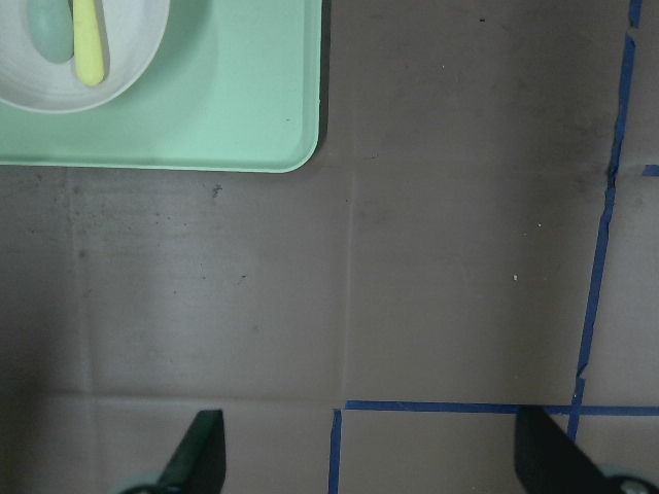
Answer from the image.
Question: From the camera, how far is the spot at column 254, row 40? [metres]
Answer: 0.395 meters

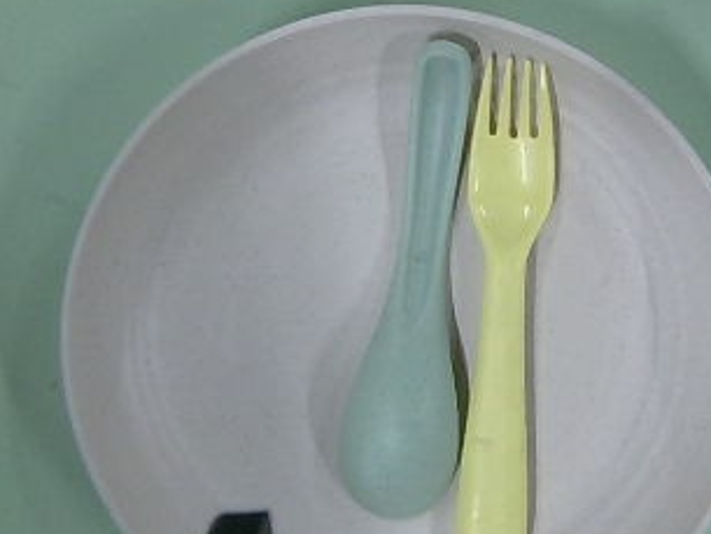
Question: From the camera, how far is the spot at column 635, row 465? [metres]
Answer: 0.333 meters

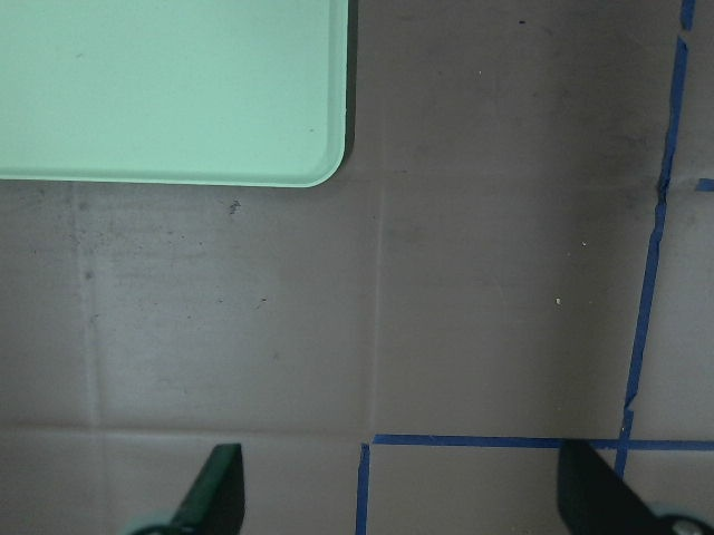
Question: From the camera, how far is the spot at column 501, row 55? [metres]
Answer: 0.399 meters

